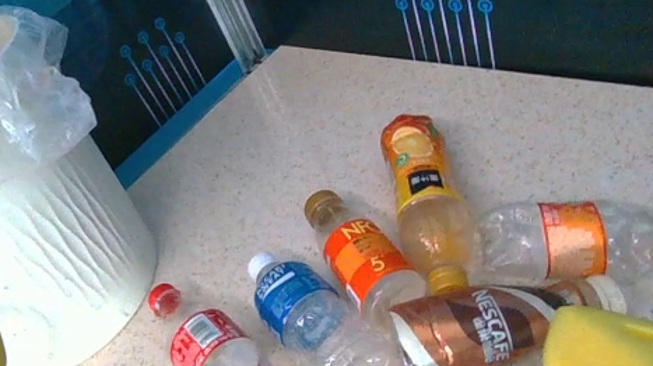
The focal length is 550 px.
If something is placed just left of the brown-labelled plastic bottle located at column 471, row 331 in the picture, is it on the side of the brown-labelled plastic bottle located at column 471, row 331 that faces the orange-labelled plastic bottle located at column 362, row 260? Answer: yes
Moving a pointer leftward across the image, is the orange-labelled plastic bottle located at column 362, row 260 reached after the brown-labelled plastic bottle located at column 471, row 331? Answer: yes
